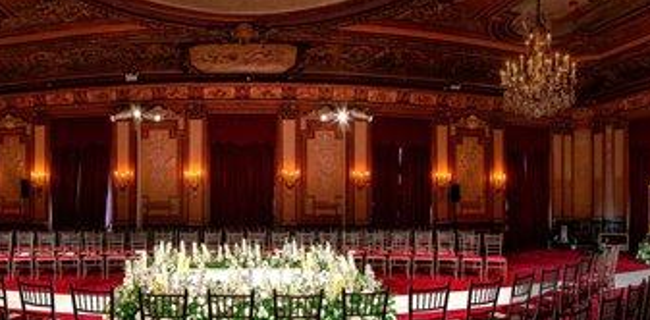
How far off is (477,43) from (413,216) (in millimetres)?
5452

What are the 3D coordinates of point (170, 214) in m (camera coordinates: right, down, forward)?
(-4.18, 1.48, 15.25)

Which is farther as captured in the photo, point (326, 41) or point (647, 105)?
point (647, 105)

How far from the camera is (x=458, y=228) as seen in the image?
17.0 m

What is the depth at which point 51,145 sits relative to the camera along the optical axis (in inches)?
609

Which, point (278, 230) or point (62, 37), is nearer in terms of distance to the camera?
point (62, 37)

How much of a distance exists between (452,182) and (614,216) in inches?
183

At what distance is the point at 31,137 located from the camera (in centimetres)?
1542

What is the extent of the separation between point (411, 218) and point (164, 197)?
6948 millimetres

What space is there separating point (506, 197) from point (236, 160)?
26.3 ft

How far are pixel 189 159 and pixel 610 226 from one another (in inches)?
471

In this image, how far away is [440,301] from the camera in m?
6.59

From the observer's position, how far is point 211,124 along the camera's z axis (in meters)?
15.6

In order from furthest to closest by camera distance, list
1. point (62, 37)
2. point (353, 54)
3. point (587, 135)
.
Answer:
1. point (587, 135)
2. point (353, 54)
3. point (62, 37)

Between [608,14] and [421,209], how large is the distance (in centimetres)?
686

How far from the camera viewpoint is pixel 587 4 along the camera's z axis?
1166cm

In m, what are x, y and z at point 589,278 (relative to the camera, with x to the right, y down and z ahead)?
(3.41, 1.56, 8.09)

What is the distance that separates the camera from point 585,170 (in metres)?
18.4

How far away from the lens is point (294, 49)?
13447 millimetres

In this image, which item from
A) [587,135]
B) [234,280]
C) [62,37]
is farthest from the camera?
[587,135]

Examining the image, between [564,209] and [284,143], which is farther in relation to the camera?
[564,209]

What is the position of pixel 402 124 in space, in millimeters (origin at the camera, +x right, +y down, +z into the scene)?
(2083, -984, 16734)

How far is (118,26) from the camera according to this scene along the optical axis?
1165cm
